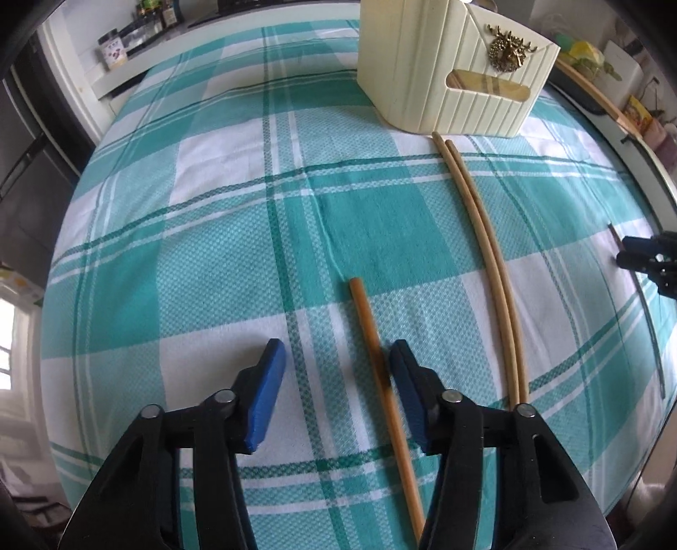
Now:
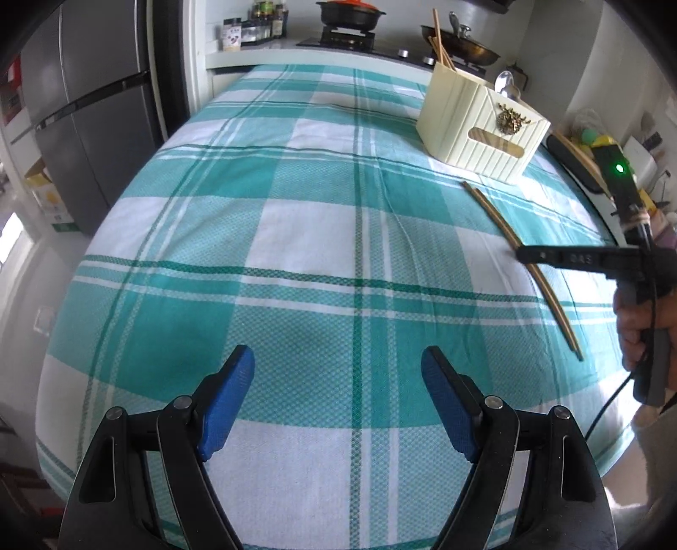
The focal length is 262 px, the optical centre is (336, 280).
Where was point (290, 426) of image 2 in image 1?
out of view
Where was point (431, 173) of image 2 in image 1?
[400, 165]
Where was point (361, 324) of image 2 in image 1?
[339, 514]
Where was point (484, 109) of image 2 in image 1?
[466, 38]
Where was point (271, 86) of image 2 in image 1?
[160, 92]
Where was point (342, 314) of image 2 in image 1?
[312, 508]
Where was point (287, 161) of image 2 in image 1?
[171, 241]
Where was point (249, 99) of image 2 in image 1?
[132, 128]
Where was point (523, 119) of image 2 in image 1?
[527, 47]
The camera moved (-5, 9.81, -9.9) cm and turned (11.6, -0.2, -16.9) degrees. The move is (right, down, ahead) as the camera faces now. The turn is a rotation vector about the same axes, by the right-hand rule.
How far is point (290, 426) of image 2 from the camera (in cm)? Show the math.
Match in image 1: out of view, so can't triangulate
Estimated depth ~ 12.3 cm
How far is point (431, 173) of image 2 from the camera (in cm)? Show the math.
Match in image 1: (400, 165)
Lens distortion: too large to triangulate
Estimated depth ~ 28.0 cm
